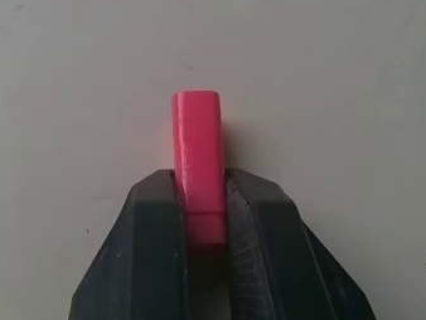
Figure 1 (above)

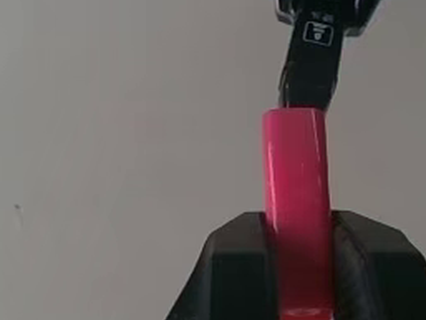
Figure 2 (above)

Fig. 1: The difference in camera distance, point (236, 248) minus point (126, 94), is -1.0 in.
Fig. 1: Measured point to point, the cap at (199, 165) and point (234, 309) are 1.1 in apart.
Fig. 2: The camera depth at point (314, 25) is 4.4 in.
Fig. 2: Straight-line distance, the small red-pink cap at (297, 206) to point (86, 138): 5.5 in.
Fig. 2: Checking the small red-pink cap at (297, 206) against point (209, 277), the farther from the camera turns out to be the small red-pink cap at (297, 206).
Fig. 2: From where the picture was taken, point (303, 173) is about 3.8 in away.
